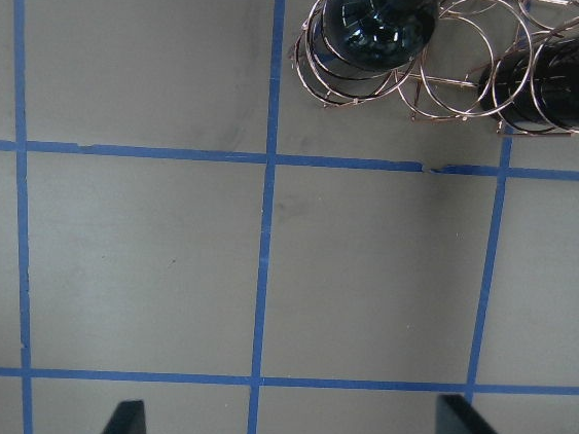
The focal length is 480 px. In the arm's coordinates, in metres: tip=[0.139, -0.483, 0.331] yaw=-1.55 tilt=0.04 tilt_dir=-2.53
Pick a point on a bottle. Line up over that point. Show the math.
Bottle: at (554, 73)
Where the gripper would land: (257, 248)
Error right in the picture ≈ 0.214 m
Error up in the picture ≈ 0.146 m
Picture right, in the arm's axes = (cos(yaw), sin(yaw)) = (cos(-1.55), sin(-1.55)) = (0.021, -1.000)
Picture up, in the arm's axes = (-sin(yaw), cos(yaw)) = (1.000, 0.021)
Move = error right × picture right + error up × picture up = 0.214 × (0.021, -1.000) + 0.146 × (1.000, 0.021) = (0.150, -0.211) m
New position = tip + move = (0.139, -0.483) + (0.150, -0.211) = (0.289, -0.694) m
Length of the move = √(0.150² + (-0.211)²) = 0.259 m
Already lined up (within 0.02 m)? 0.259 ≥ 0.02, so no
